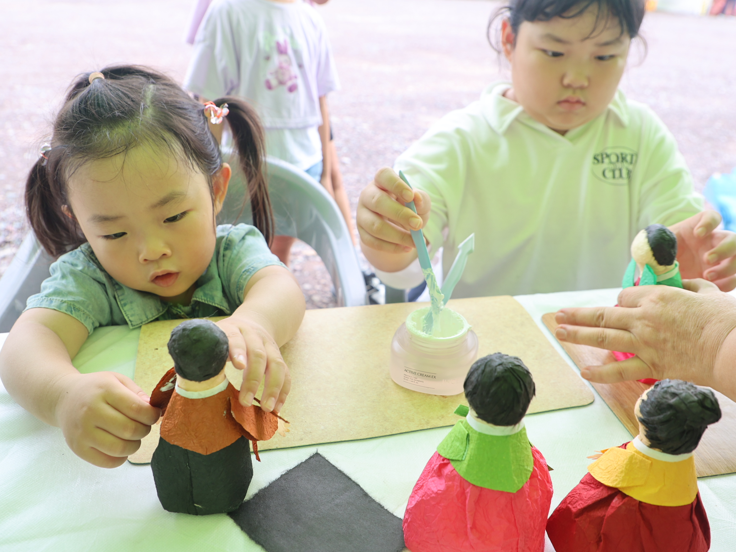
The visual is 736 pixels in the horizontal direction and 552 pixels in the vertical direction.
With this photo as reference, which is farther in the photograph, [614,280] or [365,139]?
[365,139]

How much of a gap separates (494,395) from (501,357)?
1.2 inches

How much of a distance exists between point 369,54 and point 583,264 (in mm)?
4142

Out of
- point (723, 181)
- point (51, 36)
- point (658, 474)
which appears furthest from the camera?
point (51, 36)

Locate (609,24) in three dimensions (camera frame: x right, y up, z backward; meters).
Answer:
(0.39, 0.41, -0.95)

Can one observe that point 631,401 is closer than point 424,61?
Yes

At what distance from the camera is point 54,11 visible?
214 inches

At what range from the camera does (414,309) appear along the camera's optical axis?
33.5 inches

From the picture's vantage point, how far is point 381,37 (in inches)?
216

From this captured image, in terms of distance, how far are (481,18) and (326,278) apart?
5506 mm

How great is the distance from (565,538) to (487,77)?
4.85 metres

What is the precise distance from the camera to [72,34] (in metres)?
4.79

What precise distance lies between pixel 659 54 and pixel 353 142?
405cm

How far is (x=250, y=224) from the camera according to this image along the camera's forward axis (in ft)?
3.67

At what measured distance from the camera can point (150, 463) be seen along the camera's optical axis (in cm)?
59

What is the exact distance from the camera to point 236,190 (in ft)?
3.60

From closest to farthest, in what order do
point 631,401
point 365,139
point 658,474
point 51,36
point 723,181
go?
point 658,474, point 631,401, point 723,181, point 365,139, point 51,36

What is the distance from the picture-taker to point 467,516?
47cm

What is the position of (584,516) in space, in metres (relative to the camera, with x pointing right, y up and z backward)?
(0.17, -0.19, -0.48)

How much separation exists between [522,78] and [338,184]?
952mm

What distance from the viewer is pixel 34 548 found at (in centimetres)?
51

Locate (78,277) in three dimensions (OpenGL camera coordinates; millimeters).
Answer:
(-389, -2, -809)

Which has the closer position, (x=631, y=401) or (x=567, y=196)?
(x=631, y=401)
